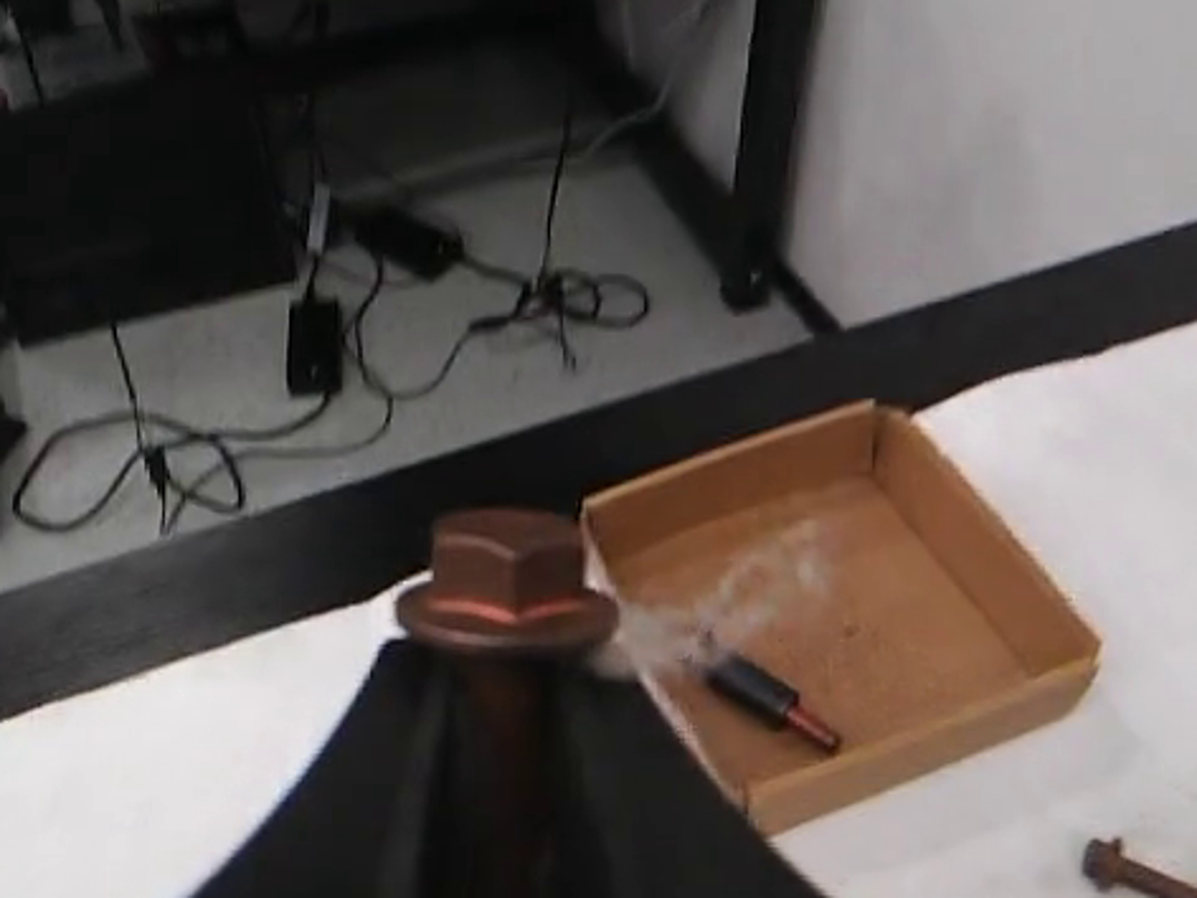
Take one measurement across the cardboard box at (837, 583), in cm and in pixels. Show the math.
True span ≈ 16.2 cm
Opposite edges: (774, 431), (917, 778)
Apparent span = √((917 − 774)² + (778 − 431)²) = 375 px
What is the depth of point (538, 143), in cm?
209.3
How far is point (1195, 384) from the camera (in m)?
0.640
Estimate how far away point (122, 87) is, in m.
1.627
